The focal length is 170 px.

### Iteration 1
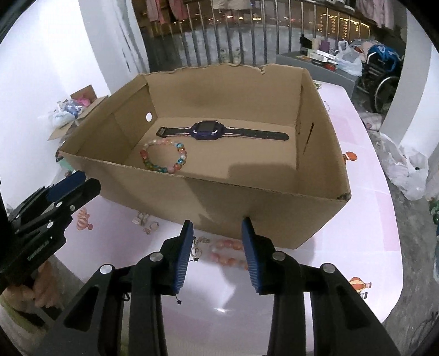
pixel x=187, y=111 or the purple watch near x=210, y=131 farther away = pixel x=187, y=111
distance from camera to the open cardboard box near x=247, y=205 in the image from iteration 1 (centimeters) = 10.5

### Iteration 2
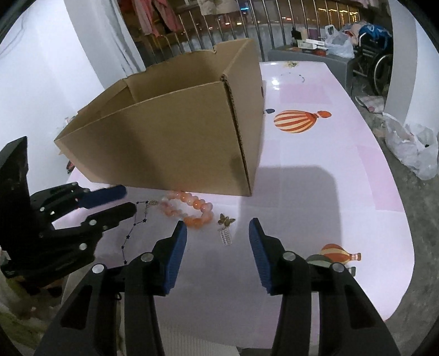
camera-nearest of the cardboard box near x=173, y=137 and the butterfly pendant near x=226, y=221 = cardboard box
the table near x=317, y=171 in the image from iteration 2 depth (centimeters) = 16.0
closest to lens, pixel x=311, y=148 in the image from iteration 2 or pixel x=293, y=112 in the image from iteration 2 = pixel x=311, y=148 in the image from iteration 2
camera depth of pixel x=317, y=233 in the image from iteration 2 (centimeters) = 12.1
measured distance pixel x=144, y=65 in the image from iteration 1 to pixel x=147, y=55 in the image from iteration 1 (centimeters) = 8.6
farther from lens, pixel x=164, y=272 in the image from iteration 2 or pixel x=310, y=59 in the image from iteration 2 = pixel x=310, y=59 in the image from iteration 2
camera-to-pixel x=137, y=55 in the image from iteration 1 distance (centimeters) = 99.1
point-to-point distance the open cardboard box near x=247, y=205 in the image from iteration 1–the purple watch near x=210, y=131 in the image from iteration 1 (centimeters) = 19.7
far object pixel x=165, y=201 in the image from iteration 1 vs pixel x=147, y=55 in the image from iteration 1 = pixel x=147, y=55 in the image from iteration 1
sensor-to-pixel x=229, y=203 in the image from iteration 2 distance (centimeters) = 16.4
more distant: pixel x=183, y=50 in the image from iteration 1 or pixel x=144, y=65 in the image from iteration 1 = pixel x=183, y=50 in the image from iteration 1
